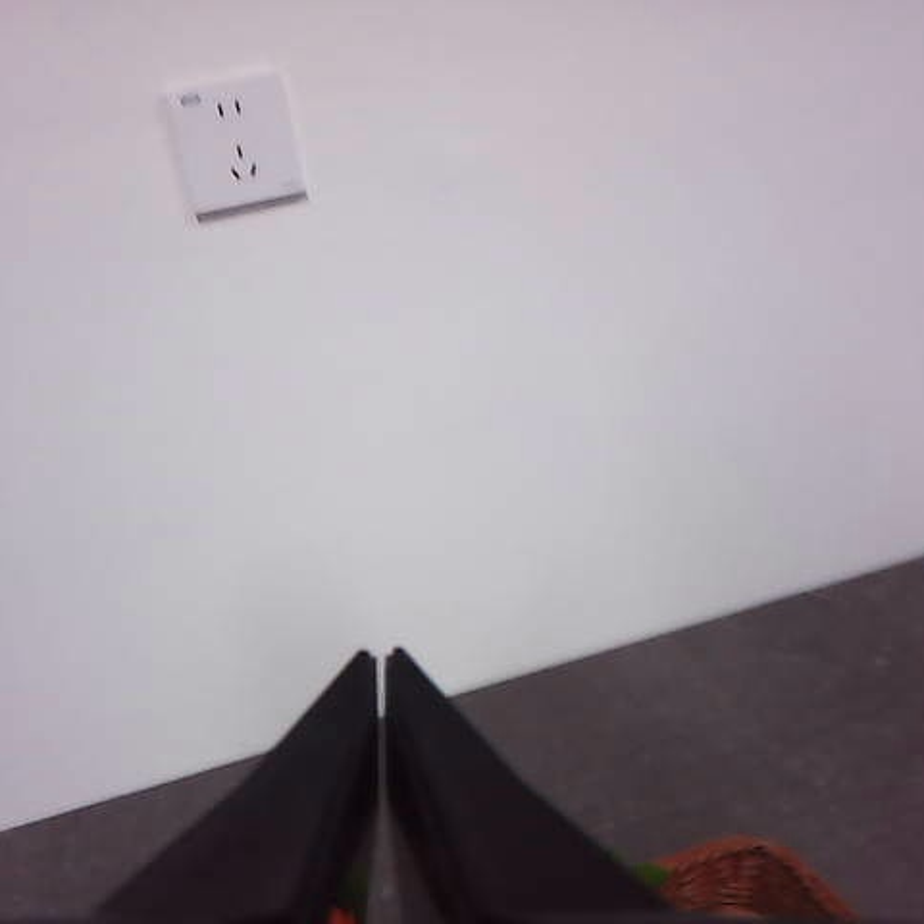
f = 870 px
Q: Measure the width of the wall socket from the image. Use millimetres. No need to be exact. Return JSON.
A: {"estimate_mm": 88}
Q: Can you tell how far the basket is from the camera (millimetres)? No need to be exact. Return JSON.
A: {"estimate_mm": 519}
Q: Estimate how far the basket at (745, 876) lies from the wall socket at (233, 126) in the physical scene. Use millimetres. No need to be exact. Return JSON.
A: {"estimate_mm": 615}
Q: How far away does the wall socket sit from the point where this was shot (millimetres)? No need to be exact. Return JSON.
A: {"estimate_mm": 664}
